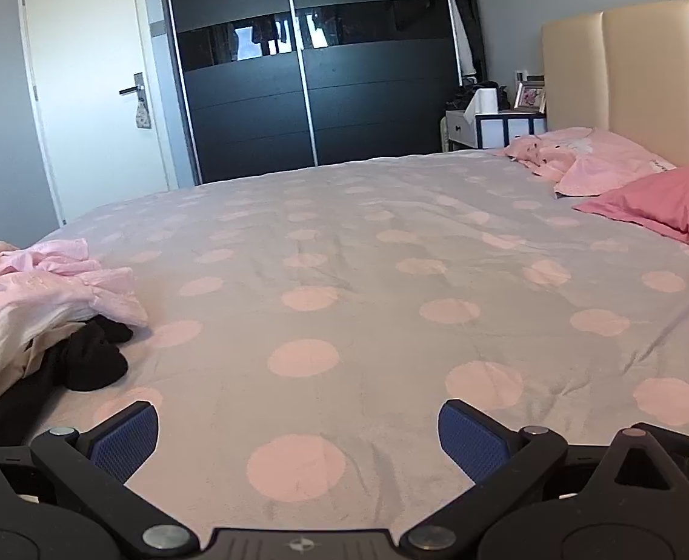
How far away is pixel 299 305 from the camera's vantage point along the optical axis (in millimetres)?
568

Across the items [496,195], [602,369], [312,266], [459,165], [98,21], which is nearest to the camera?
[602,369]

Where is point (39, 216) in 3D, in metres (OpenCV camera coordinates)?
(-1.753, -0.389, 2.195)

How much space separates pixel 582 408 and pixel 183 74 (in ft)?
8.36

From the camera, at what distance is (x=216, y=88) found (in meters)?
2.32

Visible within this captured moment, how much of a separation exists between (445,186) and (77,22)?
2.36 m

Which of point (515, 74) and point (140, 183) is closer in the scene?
point (515, 74)

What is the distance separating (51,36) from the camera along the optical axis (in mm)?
2004

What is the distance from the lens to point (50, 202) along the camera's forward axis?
2.33m

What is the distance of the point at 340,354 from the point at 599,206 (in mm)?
699

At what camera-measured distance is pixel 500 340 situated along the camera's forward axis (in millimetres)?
445

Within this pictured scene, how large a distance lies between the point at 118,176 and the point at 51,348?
2320 millimetres

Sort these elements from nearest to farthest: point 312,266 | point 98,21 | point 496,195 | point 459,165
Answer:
point 312,266 < point 496,195 < point 459,165 < point 98,21

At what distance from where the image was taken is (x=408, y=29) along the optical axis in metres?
2.28

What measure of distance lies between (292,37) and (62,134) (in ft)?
4.79

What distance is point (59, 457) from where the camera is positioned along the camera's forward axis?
0.239 feet

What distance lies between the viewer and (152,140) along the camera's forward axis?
2.33 meters

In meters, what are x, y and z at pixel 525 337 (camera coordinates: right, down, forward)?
(0.188, 0.057, 0.443)

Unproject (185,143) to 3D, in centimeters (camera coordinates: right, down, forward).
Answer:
(-87.8, -77.2, 236.7)

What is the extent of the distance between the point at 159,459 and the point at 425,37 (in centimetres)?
257.0

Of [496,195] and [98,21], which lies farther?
[98,21]

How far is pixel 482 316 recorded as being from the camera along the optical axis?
1.624 ft

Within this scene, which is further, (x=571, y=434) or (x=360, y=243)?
(x=360, y=243)
